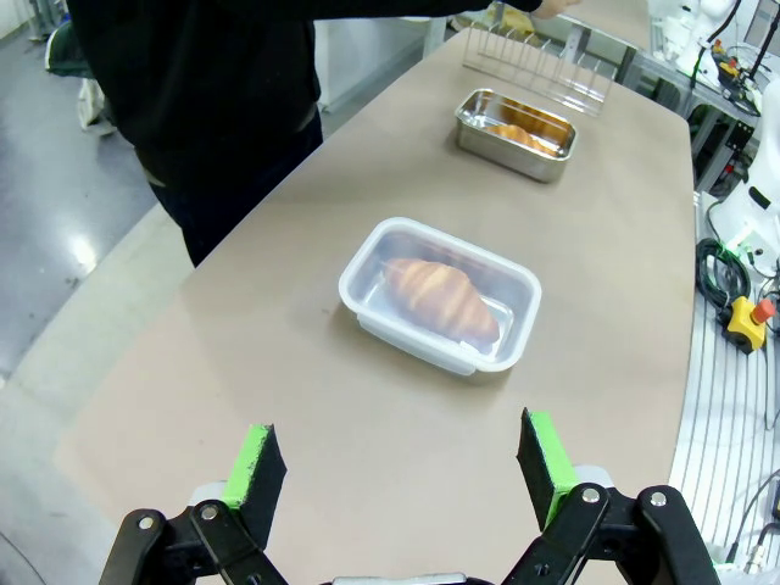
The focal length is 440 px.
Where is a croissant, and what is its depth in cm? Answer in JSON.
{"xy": [434, 293], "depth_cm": 45.9}
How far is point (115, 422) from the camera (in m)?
0.39
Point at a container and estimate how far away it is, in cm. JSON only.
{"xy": [507, 287], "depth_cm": 47.1}
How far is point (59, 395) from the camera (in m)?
1.27
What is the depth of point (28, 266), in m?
1.55
